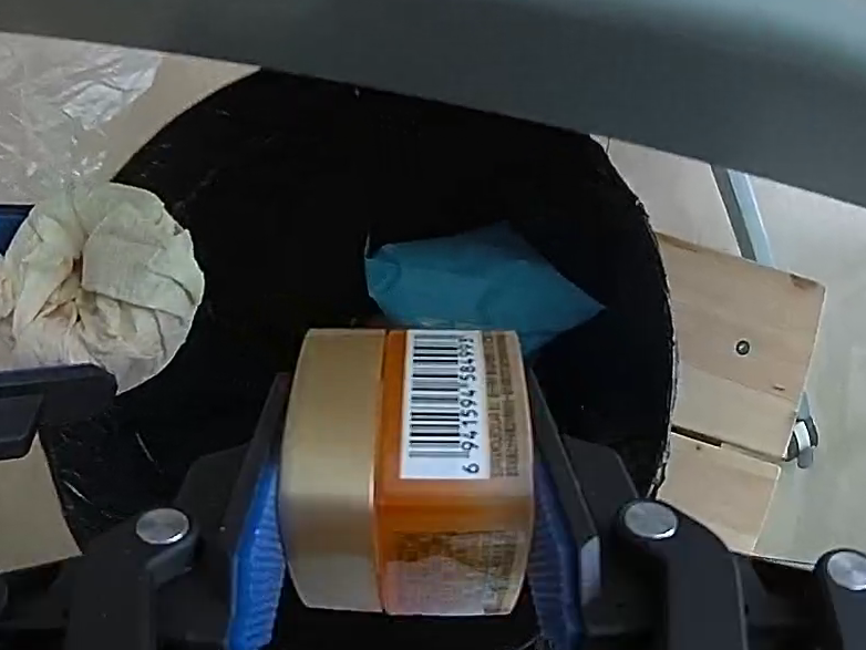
The breadth of the barcode label seen at (x=442, y=370) is about 1.3 centimeters.
